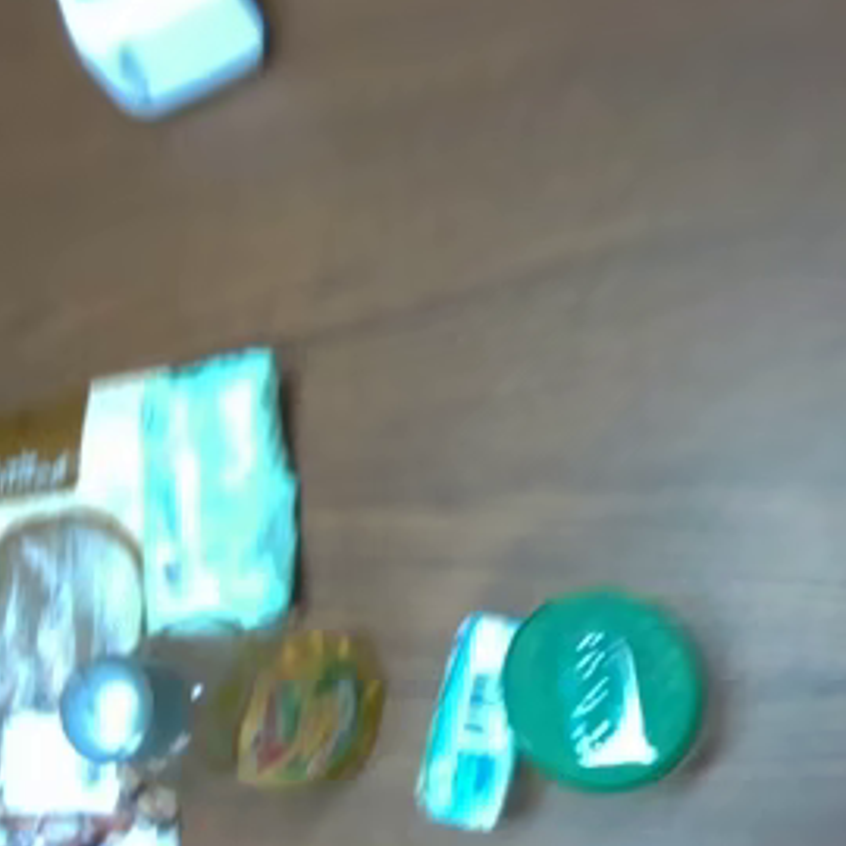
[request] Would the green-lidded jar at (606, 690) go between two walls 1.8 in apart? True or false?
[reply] False
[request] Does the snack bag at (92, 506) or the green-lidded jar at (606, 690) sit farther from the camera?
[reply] The snack bag
